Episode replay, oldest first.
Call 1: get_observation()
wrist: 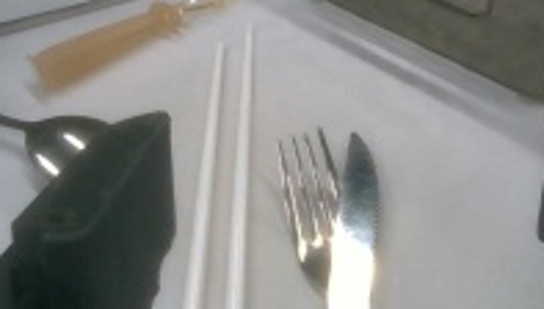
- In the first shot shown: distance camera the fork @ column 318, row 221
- 22.7 centimetres
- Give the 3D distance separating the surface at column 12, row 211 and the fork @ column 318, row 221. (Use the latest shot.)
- 12.5 centimetres
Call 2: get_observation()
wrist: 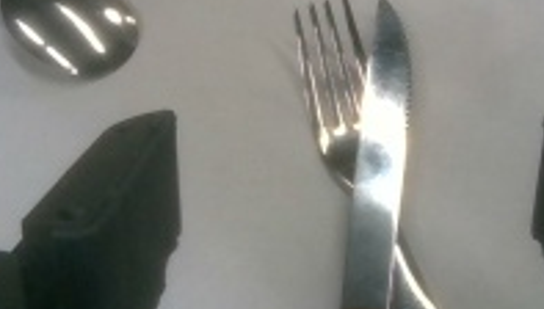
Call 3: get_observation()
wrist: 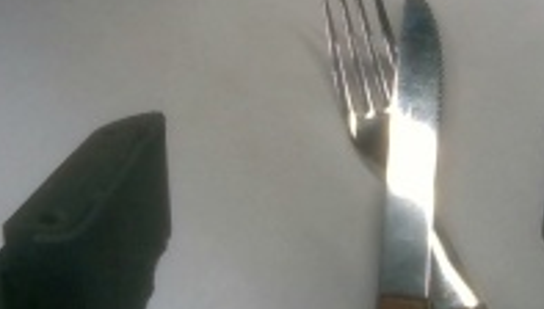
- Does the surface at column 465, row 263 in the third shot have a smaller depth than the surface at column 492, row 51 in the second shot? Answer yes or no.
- Yes
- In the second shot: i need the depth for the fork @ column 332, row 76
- 20.3 centimetres
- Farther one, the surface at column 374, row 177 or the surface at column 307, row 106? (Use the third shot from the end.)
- The surface at column 307, row 106
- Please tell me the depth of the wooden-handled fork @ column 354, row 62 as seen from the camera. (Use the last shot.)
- 20.1 centimetres
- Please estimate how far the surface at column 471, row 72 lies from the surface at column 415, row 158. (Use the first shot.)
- 6.1 centimetres
